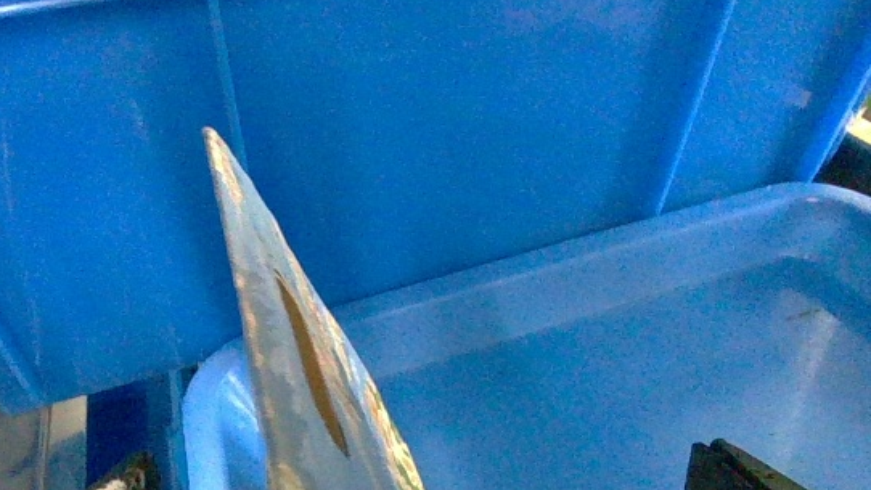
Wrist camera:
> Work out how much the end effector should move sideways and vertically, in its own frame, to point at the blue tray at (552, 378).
Right 72 mm / down 95 mm
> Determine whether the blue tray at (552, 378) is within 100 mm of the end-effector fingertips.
Nope
